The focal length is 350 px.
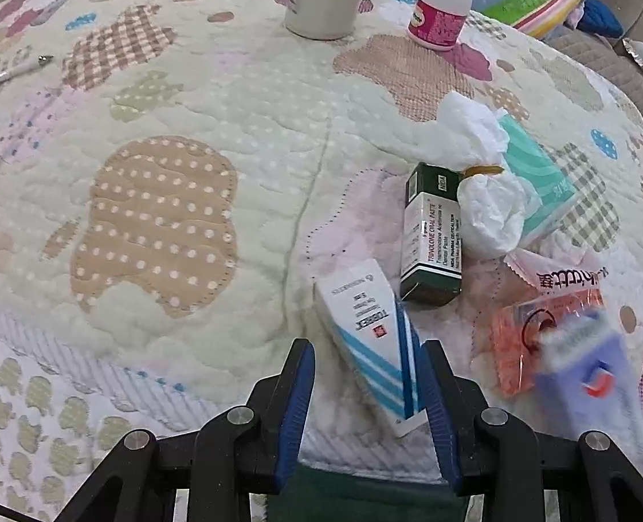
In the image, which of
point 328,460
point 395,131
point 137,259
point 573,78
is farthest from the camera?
point 573,78

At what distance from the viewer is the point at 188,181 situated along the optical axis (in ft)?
0.617

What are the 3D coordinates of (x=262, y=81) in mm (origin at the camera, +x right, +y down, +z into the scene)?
(-45, -129, 230)

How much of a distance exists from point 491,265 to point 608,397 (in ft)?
0.331

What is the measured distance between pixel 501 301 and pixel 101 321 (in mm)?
211

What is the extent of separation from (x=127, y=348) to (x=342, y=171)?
5.93 inches

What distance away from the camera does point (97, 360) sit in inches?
5.56

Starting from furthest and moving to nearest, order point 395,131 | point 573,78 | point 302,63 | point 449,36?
point 573,78 > point 449,36 > point 302,63 > point 395,131

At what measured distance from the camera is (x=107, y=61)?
231mm

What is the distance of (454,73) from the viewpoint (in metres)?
0.266

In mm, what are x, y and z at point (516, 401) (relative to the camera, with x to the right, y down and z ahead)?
(100, 74, 154)

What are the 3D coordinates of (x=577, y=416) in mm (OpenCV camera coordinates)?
(111, 70, 115)

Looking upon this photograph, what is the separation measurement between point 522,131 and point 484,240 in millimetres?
85

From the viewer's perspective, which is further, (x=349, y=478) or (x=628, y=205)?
(x=628, y=205)

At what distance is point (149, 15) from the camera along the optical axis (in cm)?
26.8

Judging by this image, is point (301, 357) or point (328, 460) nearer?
point (301, 357)

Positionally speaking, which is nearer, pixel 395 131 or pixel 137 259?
pixel 137 259

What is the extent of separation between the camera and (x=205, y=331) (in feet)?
0.509

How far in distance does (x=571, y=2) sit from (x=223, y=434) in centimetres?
117.3

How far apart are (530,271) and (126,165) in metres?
0.237

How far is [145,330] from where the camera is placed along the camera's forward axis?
0.151 metres

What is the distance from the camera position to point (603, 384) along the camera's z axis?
117mm

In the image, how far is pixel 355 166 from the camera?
0.205 meters
